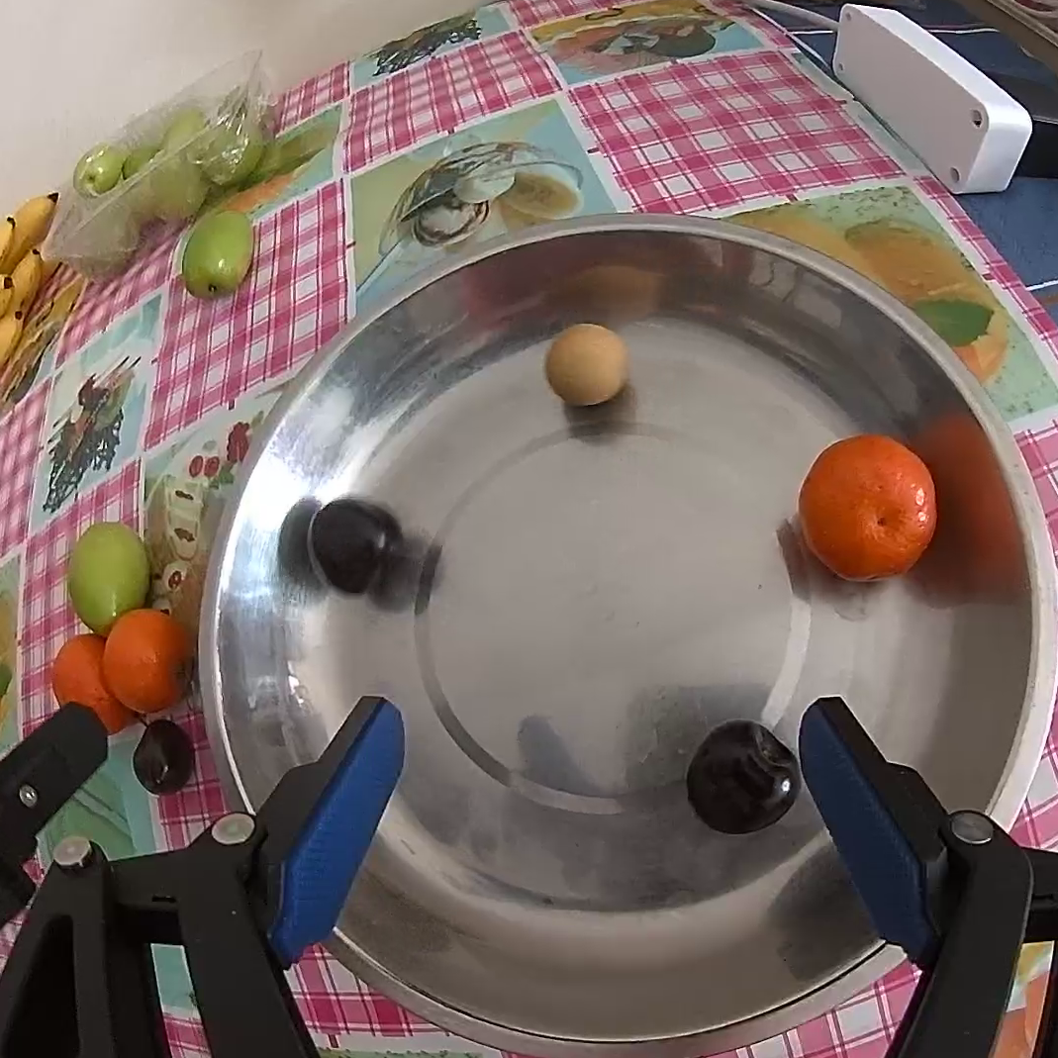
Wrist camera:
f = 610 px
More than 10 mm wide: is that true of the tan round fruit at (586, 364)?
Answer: Yes.
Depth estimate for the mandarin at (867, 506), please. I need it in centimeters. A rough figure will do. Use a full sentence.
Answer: In this image, the depth of the mandarin at (867, 506) is roughly 13 cm.
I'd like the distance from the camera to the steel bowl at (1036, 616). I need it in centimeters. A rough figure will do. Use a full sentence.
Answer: The steel bowl at (1036, 616) appears at a camera distance of 12 cm.
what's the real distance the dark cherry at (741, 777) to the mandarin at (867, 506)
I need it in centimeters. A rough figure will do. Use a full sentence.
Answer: Going straight from the dark cherry at (741, 777) to the mandarin at (867, 506) covers 7 cm.
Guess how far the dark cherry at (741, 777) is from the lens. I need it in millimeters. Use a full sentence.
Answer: In this image, the depth of the dark cherry at (741, 777) is roughly 129 mm.
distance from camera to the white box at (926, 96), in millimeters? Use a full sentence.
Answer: Relative to the camera, the white box at (926, 96) sits at a depth of 179 mm.
